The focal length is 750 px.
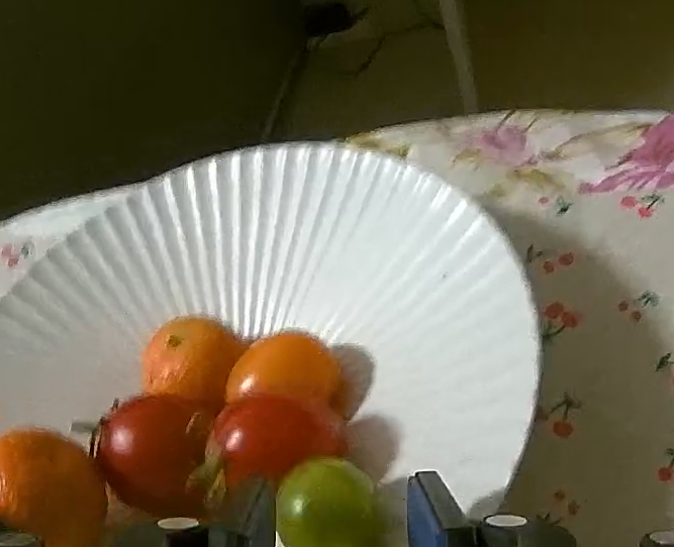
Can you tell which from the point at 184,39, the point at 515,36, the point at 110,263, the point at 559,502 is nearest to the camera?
the point at 559,502

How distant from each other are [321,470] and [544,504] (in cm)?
7.4

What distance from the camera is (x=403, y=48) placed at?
3.500 ft

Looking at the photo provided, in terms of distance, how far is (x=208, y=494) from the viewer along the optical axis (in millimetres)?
203

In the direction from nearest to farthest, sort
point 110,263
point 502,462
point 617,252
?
point 502,462 < point 617,252 < point 110,263

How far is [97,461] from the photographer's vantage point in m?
0.22

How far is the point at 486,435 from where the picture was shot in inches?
7.20

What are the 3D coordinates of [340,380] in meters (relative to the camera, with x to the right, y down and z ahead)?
(0.001, 0.033, 0.233)

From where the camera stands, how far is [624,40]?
37.45 inches

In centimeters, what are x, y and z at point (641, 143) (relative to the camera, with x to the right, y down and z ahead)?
(13.0, -5.7, 30.2)

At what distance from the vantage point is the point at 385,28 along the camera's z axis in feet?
3.65

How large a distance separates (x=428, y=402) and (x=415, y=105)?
78.7cm

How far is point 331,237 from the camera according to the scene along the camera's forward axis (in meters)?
0.27

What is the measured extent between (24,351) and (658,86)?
2.749 feet

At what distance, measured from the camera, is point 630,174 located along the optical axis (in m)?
0.29

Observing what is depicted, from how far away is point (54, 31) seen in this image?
0.50m

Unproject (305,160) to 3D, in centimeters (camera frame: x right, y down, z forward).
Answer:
(-1.2, -4.2, 28.1)

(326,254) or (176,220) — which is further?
(176,220)

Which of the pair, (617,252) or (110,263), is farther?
(110,263)

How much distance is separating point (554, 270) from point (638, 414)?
6.7 centimetres

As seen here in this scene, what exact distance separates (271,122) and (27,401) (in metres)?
0.71

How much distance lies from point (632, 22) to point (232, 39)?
0.57 m

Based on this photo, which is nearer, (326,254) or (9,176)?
(326,254)
